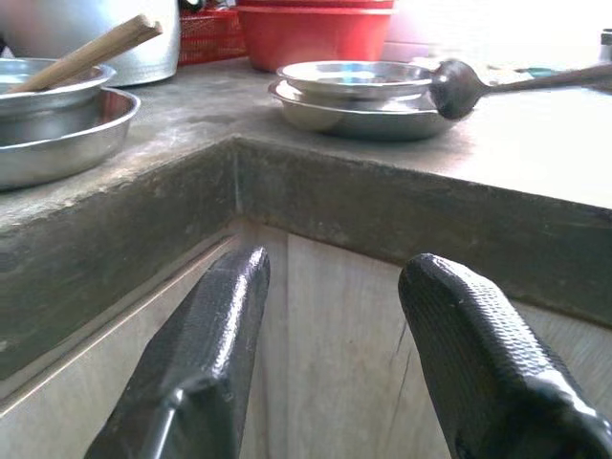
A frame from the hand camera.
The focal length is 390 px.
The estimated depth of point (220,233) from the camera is 35 cm.
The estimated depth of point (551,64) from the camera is 68 cm.
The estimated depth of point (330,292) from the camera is 38 cm.
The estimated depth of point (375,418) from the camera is 44 cm.
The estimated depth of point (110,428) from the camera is 5 cm.
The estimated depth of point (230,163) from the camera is 33 cm.
